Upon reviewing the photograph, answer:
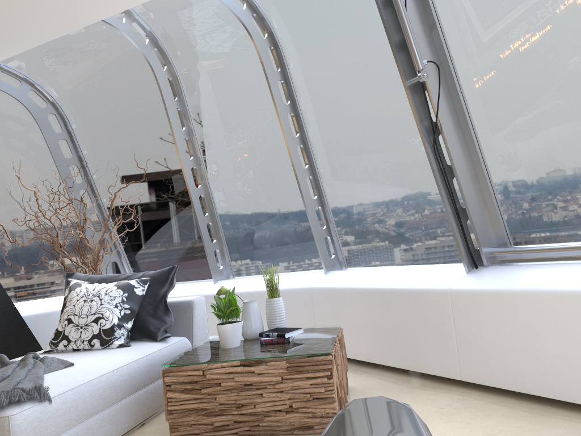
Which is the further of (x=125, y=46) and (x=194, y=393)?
(x=125, y=46)

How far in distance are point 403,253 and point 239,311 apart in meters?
1.64

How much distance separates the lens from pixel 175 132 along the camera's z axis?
16.0 ft

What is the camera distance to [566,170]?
2.88m

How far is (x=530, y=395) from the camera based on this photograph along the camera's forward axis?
9.49 feet

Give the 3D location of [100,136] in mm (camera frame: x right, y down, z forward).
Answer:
(-2107, -901, 5570)

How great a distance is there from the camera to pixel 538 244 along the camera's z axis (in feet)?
9.92

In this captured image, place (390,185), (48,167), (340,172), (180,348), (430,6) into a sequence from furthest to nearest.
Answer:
(48,167) → (340,172) → (390,185) → (180,348) → (430,6)

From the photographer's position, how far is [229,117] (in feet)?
16.1

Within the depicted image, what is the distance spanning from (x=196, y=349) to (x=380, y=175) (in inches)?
78.0

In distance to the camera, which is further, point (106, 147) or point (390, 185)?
point (106, 147)

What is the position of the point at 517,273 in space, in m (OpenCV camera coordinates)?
(1.34, 0.33, 2.98)

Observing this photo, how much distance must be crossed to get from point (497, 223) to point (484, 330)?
743 millimetres

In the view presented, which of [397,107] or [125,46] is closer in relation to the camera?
[397,107]

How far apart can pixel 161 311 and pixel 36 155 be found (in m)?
2.85

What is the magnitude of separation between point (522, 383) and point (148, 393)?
2.23 metres

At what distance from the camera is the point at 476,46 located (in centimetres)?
304

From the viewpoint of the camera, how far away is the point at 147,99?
5199 mm

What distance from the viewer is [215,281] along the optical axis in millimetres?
5195

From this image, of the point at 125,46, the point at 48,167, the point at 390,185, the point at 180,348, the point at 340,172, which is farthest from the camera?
the point at 48,167

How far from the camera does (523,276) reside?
2.91 meters

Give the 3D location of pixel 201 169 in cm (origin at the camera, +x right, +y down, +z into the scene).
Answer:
(-91, -50, 517)

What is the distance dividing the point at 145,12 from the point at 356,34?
1.97 meters
